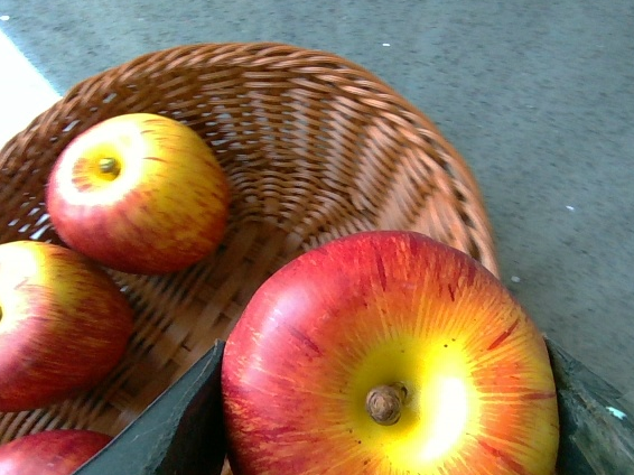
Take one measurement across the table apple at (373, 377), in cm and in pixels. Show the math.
True size: about 6.0 cm
Opposite edges: (222, 377), (551, 377)
Size in pixels = 551 - 222 = 329 px
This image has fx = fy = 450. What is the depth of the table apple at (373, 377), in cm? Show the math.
Depth = focal length * true size / size in pixels = 450 * 6.0 / 329 = 8.2 cm
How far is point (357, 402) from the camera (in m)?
0.077
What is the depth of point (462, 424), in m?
0.075
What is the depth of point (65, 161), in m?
0.187
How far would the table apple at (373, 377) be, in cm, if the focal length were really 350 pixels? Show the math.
Depth = focal length * true size / size in pixels = 350 * 6.0 / 329 = 6.4 cm
